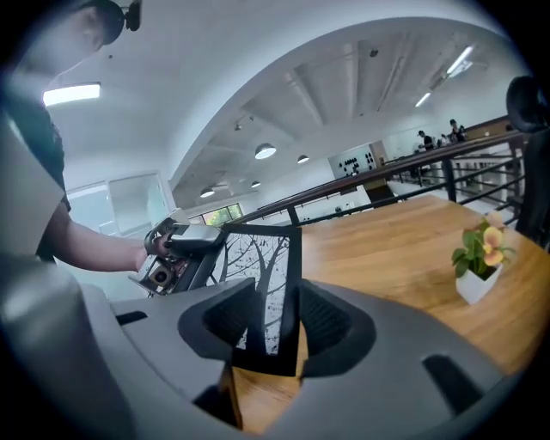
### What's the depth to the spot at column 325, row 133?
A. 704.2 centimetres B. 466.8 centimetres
B. 466.8 centimetres

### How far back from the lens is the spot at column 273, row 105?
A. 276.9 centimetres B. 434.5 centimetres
A. 276.9 centimetres

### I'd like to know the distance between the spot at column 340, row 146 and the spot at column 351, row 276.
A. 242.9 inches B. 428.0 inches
A. 242.9 inches

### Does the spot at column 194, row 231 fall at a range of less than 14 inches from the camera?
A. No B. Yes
B. Yes

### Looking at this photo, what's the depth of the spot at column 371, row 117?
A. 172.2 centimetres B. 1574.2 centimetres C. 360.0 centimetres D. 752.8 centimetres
C. 360.0 centimetres

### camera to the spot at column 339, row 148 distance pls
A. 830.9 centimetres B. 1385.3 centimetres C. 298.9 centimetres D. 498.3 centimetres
D. 498.3 centimetres

